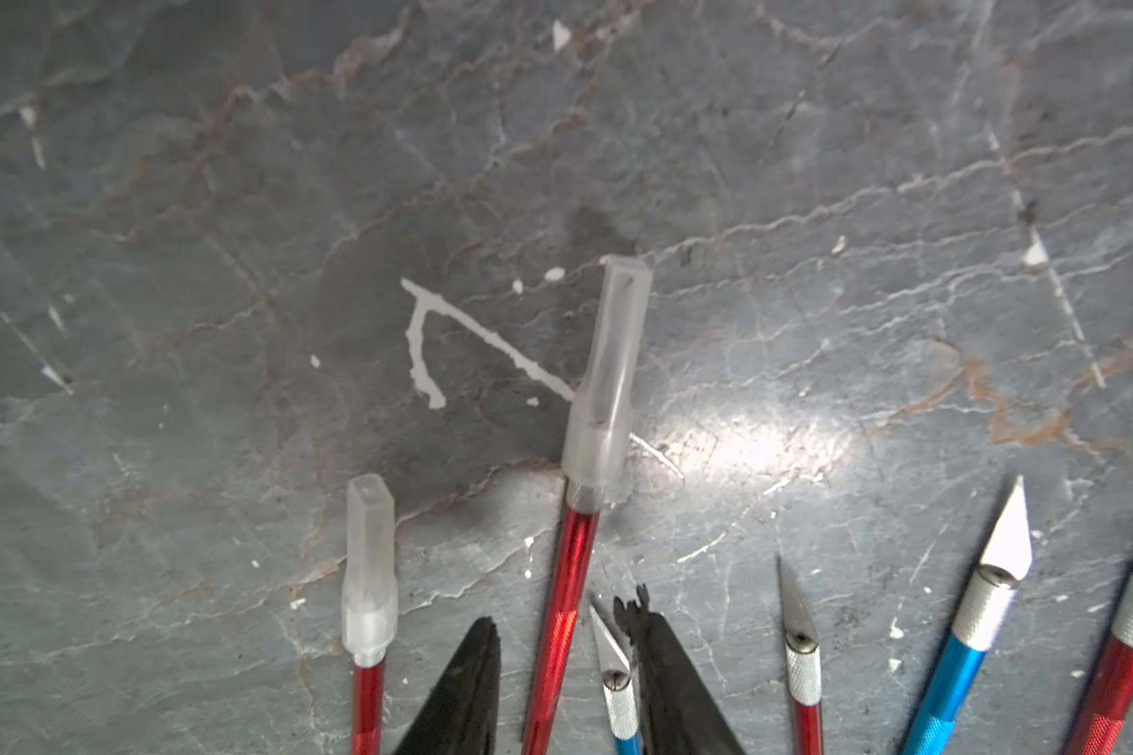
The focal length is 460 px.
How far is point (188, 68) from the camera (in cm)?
7.3
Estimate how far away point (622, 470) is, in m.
0.101
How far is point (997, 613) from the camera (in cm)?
11.0
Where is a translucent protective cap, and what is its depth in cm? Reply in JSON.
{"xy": [598, 432], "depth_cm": 9.7}
